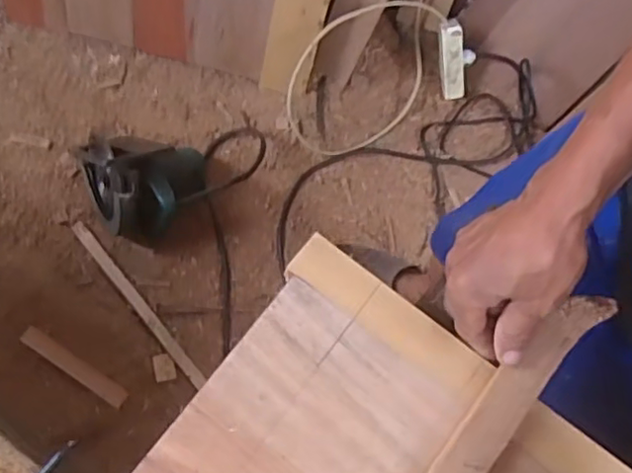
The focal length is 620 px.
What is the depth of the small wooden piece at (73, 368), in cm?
111.0
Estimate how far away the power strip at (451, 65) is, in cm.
129.4
